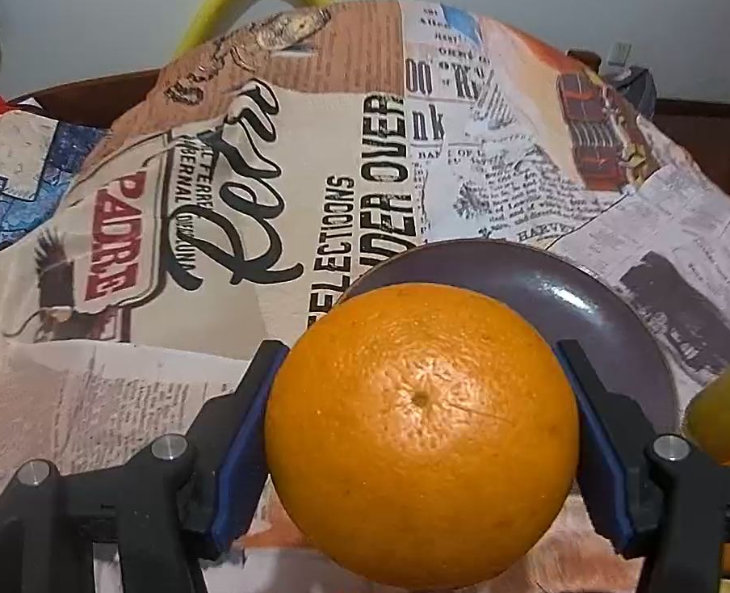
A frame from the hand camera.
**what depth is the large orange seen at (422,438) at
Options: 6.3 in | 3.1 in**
3.1 in

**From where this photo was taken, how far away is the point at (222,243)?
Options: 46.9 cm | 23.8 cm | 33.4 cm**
33.4 cm

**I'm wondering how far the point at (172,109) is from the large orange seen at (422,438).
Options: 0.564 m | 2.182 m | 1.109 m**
0.564 m

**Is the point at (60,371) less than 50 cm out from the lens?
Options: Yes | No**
Yes

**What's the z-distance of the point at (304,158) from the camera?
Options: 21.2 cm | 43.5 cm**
43.5 cm

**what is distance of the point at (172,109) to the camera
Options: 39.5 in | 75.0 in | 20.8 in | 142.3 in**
20.8 in

